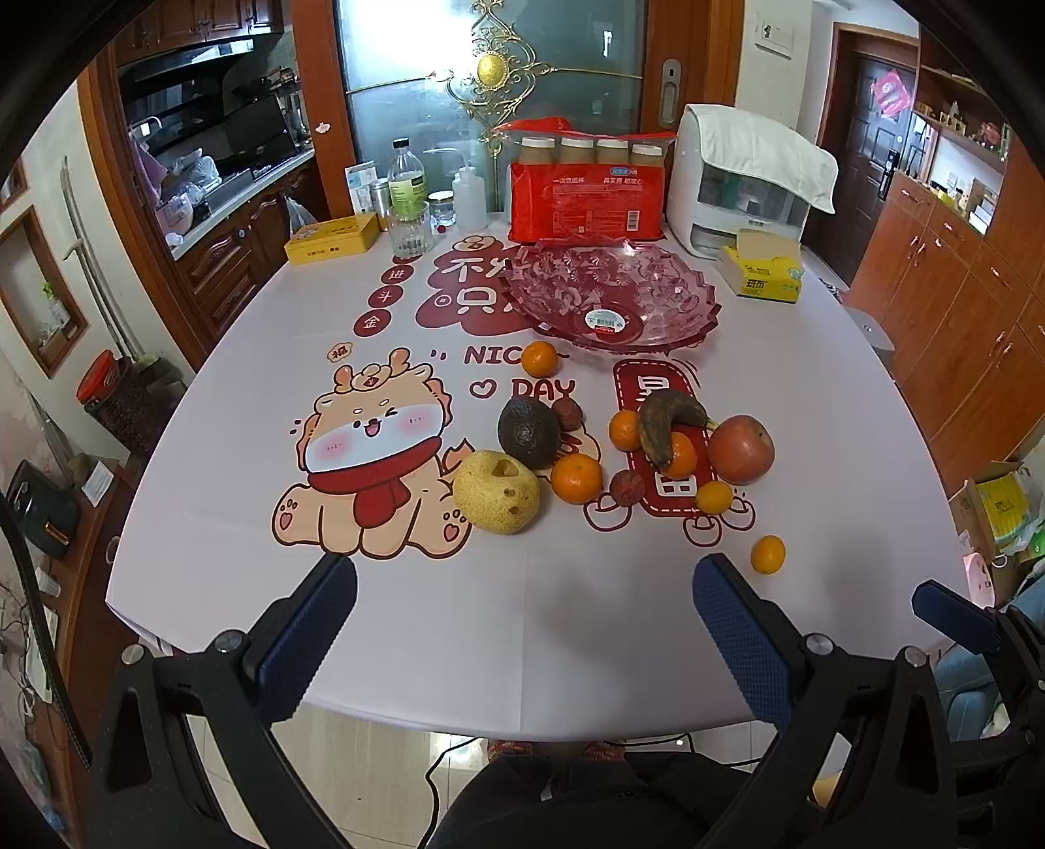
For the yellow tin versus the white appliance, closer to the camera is the white appliance.
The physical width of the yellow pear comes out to 7 cm.
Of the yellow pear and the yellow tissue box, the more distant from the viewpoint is the yellow tissue box.
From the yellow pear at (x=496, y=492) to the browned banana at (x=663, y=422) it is 16 cm.
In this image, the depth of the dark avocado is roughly 35 cm.
